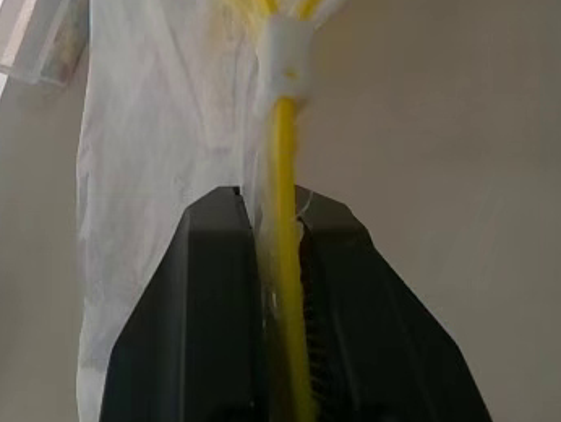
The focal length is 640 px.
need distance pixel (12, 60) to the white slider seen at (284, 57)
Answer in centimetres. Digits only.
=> 46.6
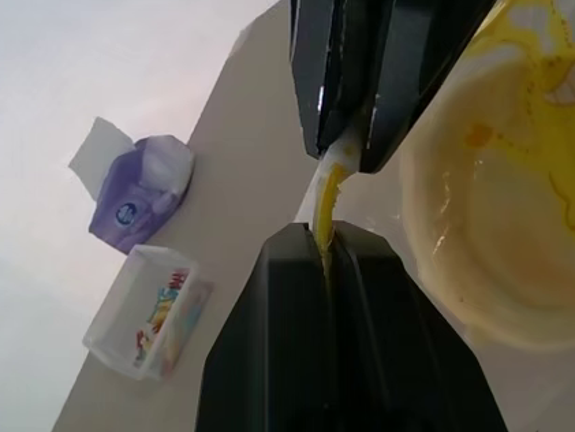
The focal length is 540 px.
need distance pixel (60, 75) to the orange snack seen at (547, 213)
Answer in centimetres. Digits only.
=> 81.4
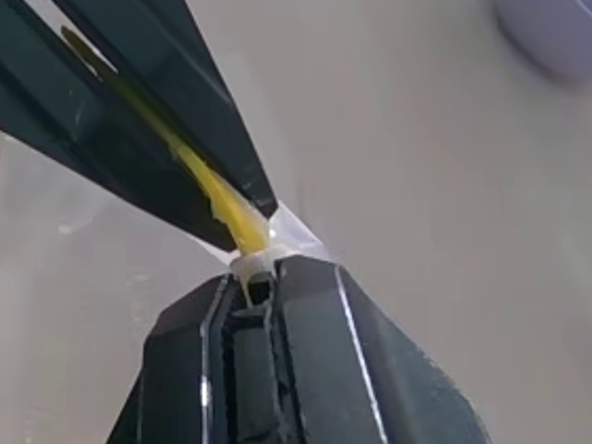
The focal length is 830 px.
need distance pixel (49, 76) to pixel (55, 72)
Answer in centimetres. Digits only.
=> 0.1
